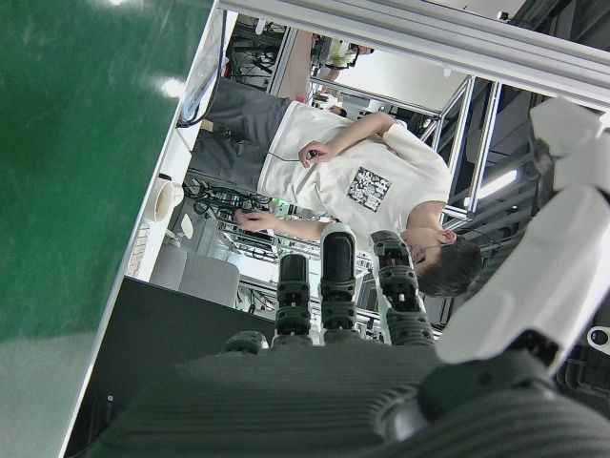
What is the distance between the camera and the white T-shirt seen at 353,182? 1.737 m
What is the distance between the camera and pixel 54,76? 0.158 m
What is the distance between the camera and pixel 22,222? 0.165 m
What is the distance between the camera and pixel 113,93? 0.201 m
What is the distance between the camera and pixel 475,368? 0.094 m
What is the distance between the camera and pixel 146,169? 0.259 m
